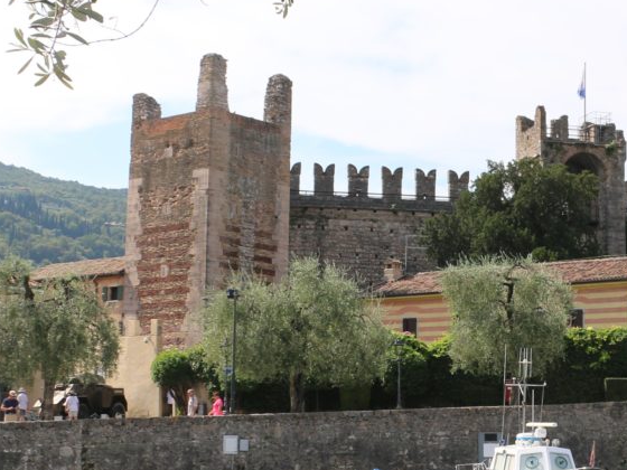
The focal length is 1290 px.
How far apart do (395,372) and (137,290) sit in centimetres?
1199

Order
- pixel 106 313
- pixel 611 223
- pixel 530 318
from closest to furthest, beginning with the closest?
pixel 530 318
pixel 106 313
pixel 611 223

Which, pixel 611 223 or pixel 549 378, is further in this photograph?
pixel 611 223

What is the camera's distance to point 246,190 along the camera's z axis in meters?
50.0

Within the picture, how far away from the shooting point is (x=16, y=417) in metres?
47.0

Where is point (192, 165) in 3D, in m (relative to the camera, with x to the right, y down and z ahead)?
(-4.42, -2.57, 49.55)

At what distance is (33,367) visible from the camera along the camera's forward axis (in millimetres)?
43693

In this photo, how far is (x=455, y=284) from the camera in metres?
41.3

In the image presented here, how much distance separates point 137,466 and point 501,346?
1180 cm

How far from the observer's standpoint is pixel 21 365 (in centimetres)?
4333

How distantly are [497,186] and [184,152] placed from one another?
1447 centimetres

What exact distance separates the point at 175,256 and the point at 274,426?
1115cm

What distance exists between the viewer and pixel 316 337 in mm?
41753

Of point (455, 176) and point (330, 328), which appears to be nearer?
point (330, 328)

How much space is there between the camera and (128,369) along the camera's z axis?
165ft

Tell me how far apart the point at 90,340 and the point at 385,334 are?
32.1ft

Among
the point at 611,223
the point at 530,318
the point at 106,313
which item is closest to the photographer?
the point at 530,318

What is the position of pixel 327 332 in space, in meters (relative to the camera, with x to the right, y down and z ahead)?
(0.47, 3.15, 41.83)

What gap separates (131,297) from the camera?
5091 cm

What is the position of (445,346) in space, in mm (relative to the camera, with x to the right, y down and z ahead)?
(4445, 3785, 43685)

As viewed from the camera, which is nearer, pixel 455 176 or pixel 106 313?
pixel 106 313

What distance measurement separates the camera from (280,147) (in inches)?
2025

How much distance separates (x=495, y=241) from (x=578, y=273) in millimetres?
9007
